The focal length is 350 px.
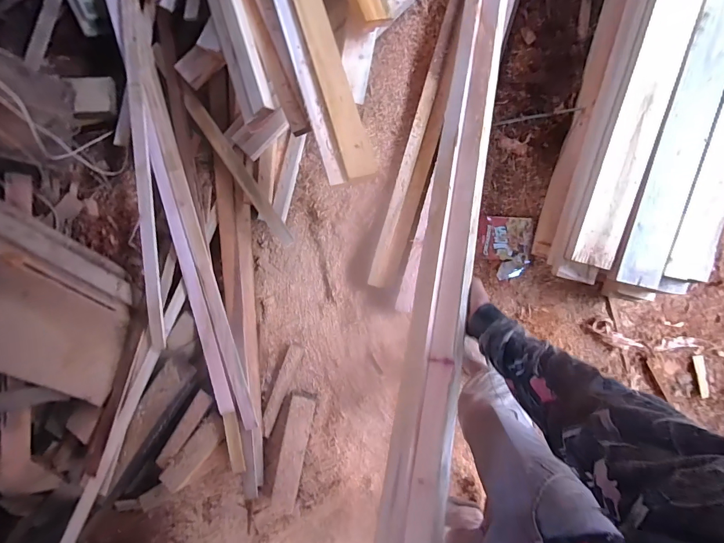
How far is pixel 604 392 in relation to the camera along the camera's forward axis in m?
0.353

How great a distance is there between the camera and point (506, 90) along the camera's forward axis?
42.69 inches

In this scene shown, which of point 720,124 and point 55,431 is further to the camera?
point 55,431

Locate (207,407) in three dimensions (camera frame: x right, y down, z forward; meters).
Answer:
(-0.540, 0.475, 1.238)

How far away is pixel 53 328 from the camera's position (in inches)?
42.99

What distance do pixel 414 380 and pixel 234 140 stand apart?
37.24 inches

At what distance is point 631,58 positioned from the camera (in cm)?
82.1

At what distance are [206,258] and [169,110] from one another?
50.1cm

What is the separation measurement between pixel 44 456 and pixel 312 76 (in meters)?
1.580

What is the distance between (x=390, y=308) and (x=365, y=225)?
29.9cm

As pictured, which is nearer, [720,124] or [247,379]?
[720,124]

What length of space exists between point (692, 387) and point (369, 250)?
105.9 cm

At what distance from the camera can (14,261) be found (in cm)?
103.6

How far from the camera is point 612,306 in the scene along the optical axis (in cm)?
107.1

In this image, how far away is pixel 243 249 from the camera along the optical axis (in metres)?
1.220

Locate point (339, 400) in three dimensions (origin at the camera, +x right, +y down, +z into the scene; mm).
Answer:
(-82, 463, 1272)

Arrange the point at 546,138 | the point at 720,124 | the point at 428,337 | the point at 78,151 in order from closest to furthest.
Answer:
the point at 428,337, the point at 720,124, the point at 546,138, the point at 78,151

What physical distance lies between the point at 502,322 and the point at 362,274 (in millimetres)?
707

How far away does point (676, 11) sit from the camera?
781 mm

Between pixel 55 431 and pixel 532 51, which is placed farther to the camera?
pixel 55 431

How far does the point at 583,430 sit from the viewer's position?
12.99 inches

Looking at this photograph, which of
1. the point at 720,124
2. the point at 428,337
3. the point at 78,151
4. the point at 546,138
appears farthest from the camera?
the point at 78,151

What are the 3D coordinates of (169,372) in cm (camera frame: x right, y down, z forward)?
(-62.8, 32.8, 115.3)
